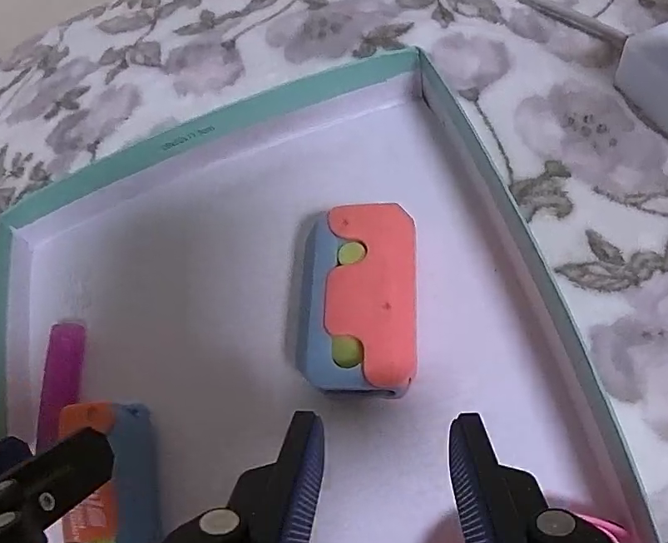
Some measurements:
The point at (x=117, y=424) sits 17.2 cm from the camera.
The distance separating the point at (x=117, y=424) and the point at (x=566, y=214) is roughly 19.6 cm.
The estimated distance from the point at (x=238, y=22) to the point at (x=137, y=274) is 17.9 cm.
